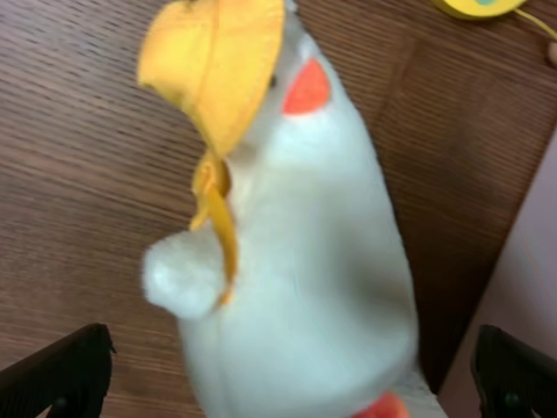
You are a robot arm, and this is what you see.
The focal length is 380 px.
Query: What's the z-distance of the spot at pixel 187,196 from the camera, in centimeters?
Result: 15.4cm.
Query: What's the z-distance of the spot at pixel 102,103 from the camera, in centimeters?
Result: 14.2cm.
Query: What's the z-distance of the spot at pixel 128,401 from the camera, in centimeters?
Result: 17.4cm.
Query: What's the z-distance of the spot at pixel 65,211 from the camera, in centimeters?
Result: 15.1cm.
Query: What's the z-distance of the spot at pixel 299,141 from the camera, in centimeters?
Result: 10.7cm.
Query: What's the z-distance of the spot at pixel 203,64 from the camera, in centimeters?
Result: 9.7cm.
